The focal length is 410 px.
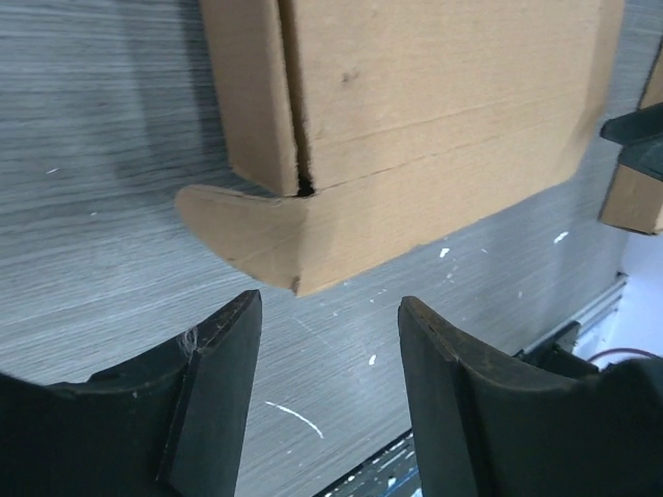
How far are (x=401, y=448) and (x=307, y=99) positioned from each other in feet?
1.25

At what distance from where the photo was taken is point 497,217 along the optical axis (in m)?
0.37

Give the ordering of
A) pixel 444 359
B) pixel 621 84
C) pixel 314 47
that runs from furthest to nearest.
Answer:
pixel 621 84
pixel 314 47
pixel 444 359

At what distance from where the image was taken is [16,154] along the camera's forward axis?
0.476 feet

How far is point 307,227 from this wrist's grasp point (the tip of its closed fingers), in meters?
0.03

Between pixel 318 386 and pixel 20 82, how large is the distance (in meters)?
0.24

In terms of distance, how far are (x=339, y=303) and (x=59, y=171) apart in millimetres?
179

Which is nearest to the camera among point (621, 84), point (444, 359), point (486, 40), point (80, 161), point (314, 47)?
point (444, 359)

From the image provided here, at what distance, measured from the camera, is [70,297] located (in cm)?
17.2

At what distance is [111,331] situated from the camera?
0.615 feet

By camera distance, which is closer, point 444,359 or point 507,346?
point 444,359

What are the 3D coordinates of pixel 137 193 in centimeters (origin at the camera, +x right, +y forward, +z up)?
(-8.4, 17.5, 2.5)

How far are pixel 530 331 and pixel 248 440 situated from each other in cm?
41.0

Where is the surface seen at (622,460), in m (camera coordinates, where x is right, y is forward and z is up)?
(0.028, 0.039, -0.021)

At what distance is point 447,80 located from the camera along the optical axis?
0.18 meters

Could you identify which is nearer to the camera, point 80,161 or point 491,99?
point 80,161

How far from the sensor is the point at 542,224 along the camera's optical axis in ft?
1.44

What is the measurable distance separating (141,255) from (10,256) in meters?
0.05

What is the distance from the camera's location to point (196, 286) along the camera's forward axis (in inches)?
8.15

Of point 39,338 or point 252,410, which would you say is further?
point 252,410

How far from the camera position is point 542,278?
0.49 m

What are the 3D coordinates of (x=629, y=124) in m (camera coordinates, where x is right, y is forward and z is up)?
(0.227, 0.306, 0.096)

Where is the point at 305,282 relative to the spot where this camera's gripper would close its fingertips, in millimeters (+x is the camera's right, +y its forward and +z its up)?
(-9, 22, 4)

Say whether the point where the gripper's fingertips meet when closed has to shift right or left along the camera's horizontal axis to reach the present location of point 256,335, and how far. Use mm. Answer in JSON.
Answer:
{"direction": "left", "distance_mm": 24}

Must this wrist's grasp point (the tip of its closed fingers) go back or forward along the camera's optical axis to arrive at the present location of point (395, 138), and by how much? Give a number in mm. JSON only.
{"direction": "forward", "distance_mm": 20}

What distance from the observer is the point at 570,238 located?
50.8 centimetres

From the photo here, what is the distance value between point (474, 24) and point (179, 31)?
0.13 metres
